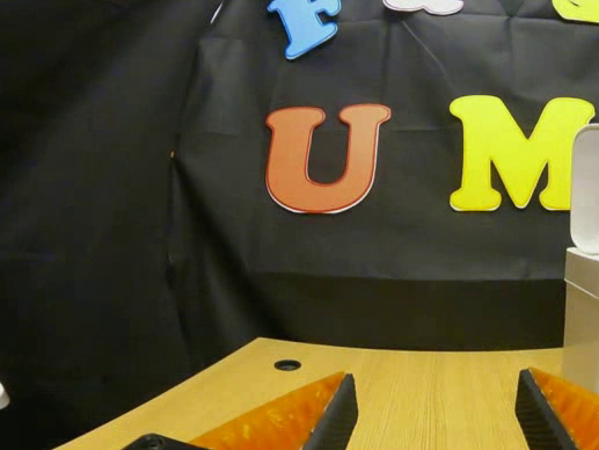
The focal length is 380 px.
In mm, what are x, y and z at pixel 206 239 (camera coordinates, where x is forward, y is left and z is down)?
(820, 213, 36)

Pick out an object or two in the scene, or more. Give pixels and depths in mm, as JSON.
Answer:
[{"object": "wooden table", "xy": [435, 403], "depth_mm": 437}]

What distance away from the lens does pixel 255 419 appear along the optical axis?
114 mm

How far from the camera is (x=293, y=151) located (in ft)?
2.561

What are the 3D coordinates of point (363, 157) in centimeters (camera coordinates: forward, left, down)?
(73.6, -12.5, -15.7)

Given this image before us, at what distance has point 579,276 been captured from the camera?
29.0 cm

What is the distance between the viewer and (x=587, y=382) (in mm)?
244

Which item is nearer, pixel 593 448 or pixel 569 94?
pixel 593 448

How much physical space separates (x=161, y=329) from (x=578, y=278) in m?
0.813

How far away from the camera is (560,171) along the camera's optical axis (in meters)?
0.581

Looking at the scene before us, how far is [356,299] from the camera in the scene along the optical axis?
70.4cm

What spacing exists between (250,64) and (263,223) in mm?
430

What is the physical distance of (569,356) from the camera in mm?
319

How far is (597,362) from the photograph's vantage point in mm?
229

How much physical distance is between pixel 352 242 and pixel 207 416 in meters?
0.452

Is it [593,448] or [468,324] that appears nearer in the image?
[593,448]

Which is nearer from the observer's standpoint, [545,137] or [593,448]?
[593,448]

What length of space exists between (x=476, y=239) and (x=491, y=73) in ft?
1.369
